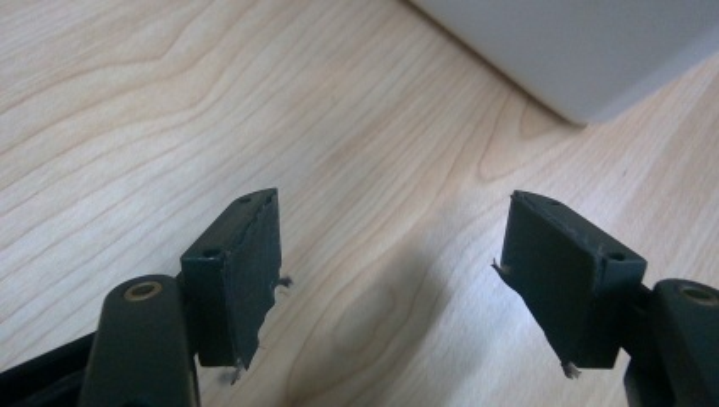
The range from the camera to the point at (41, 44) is 0.132 meters.
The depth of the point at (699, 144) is 0.157 meters.
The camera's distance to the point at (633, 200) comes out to 0.143 meters.
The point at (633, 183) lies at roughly 0.145 meters from the camera.
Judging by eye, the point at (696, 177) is 0.151 meters from the camera.
